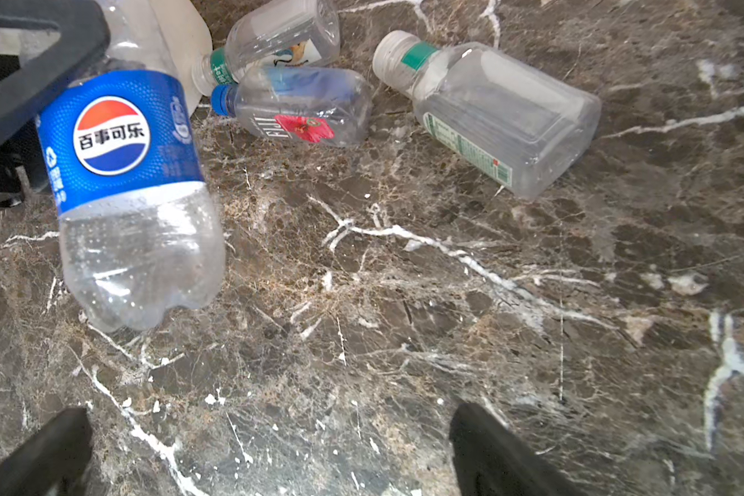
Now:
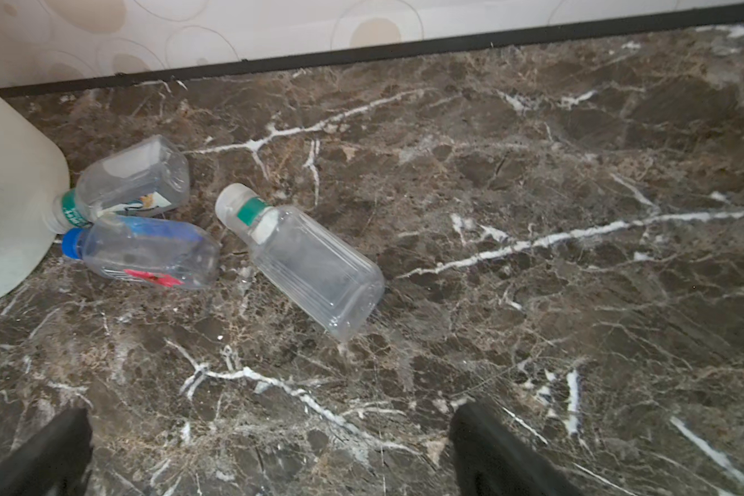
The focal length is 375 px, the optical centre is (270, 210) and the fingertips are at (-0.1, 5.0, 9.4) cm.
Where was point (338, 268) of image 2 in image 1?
[543, 101]
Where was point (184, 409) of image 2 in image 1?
[326, 259]
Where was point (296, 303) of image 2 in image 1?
[469, 154]
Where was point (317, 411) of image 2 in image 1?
[479, 273]
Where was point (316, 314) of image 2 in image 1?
[505, 154]
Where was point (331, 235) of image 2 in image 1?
[531, 69]
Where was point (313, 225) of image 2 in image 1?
[507, 60]
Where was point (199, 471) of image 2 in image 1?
[340, 315]
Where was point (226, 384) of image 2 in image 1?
[373, 240]
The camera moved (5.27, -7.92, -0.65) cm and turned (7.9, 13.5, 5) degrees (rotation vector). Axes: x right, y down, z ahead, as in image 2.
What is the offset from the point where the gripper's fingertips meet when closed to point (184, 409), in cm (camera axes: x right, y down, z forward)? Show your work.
In image 1: (326, 259)
Lens distortion: small, but non-square pixels can throw off triangulation
Estimated depth ~ 32.8 cm
Right of the camera ~ -7.5 cm
Down from the camera ~ 16.3 cm
Offset = (right, down, depth) - fingertips = (-7.5, 16.3, 32.8) - (-0.1, 5.0, 9.4) = (-7.4, 11.3, 23.4) cm
Between the fingers? no
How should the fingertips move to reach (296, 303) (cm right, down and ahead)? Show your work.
In image 1: (469, 154)
Lens distortion: small, but non-square pixels can throw off triangulation
Estimated depth ~ 28.9 cm
Right of the camera ~ 2.0 cm
Down from the camera ~ 6.6 cm
Offset = (right, down, depth) - fingertips = (2.0, 6.6, 28.9) - (-0.1, 5.0, 9.4) = (2.1, 1.6, 19.5) cm
Between the fingers? no
